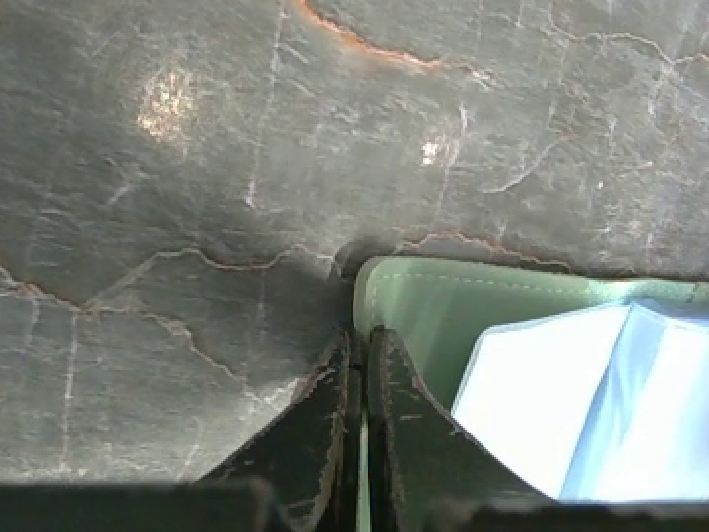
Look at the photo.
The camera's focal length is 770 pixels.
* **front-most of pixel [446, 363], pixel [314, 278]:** Pixel [314, 278].
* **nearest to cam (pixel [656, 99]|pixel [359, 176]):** Pixel [359, 176].
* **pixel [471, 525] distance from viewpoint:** 3 centimetres.
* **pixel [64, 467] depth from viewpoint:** 13 centimetres.
